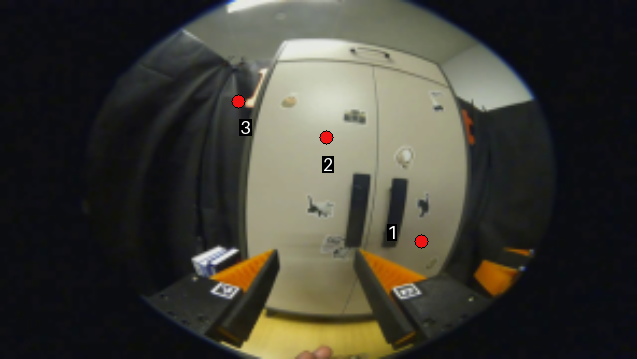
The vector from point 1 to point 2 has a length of 0.332 metres.
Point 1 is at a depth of 0.285 metres.
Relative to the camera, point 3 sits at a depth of 0.663 metres.
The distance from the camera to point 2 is 0.284 metres.
